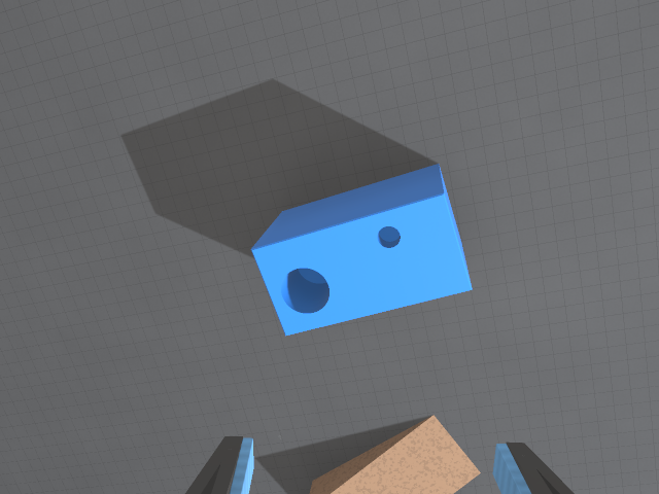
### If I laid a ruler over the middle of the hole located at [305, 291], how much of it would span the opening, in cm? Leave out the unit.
1.9

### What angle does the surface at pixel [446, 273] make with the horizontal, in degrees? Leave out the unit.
0

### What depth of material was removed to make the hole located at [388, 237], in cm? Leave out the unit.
0.7

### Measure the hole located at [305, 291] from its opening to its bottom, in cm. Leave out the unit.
3.0

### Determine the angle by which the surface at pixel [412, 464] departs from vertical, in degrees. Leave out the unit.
74

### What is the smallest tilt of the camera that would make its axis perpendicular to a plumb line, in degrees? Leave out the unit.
69

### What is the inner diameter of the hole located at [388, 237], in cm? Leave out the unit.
0.8

